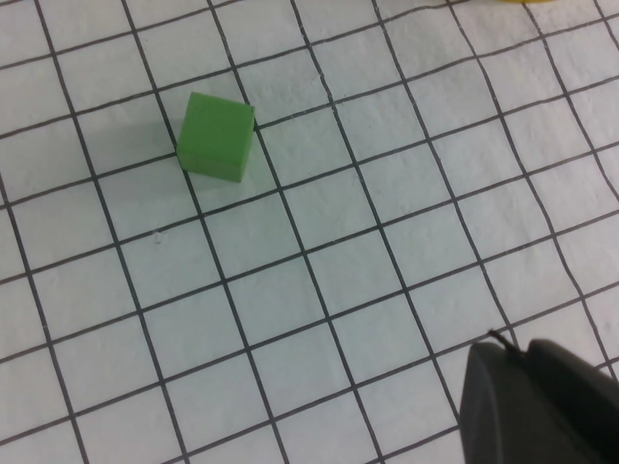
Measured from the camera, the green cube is 0.31 m away.
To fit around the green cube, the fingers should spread 0.04 m.
